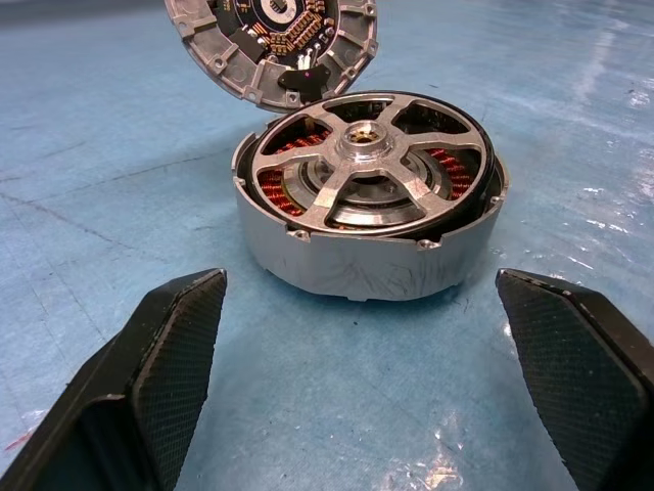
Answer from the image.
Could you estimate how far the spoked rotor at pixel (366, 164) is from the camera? 128 millimetres
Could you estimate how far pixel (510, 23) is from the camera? 433 millimetres
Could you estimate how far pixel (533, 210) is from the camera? 176 millimetres
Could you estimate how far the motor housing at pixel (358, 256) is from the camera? 109 millimetres
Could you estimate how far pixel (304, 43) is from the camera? 172 millimetres
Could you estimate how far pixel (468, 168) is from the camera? 137 millimetres
